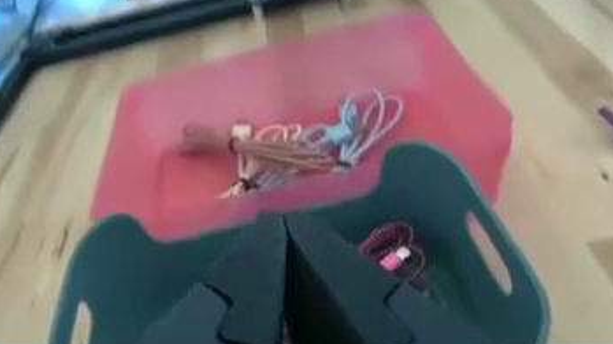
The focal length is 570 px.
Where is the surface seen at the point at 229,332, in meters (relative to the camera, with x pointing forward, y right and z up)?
(0.062, -0.009, -0.017)

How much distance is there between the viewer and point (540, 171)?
40.0 centimetres

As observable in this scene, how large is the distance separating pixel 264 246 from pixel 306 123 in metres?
0.40

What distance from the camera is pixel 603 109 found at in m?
0.42

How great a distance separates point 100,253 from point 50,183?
0.778ft

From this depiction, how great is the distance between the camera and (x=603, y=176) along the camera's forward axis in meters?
0.39

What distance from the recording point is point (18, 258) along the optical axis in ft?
1.42

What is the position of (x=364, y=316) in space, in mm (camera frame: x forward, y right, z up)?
(68, 6, -17)

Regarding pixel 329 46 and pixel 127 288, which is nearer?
pixel 127 288

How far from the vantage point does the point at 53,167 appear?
52.9cm

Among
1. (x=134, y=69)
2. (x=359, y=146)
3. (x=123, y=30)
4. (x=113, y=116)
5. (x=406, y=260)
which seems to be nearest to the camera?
(x=406, y=260)

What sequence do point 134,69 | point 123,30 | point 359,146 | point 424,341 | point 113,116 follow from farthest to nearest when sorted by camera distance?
point 123,30 → point 134,69 → point 113,116 → point 359,146 → point 424,341

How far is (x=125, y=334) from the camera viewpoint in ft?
1.02

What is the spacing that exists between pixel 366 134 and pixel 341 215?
14.4cm

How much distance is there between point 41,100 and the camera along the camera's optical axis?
652 millimetres

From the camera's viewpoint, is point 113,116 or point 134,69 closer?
point 113,116

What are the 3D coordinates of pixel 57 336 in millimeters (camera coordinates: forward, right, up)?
(264, -120, -79)

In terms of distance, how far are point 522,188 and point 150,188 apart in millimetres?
276

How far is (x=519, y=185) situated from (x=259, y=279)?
34.8 cm

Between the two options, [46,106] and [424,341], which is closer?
[424,341]

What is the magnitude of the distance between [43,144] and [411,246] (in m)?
0.42

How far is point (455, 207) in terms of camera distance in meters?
0.29

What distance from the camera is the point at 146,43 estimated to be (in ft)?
2.37
